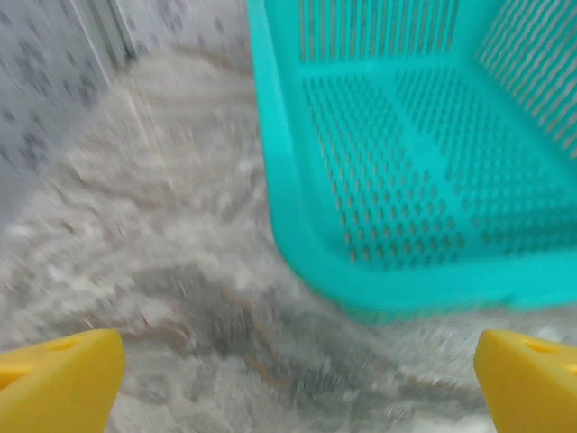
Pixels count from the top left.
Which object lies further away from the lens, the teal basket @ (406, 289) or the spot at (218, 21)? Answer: It would be the spot at (218, 21).
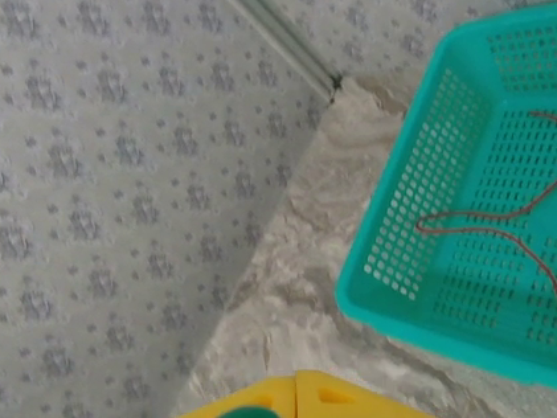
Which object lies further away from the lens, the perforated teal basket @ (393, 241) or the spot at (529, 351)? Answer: It would be the perforated teal basket @ (393, 241).
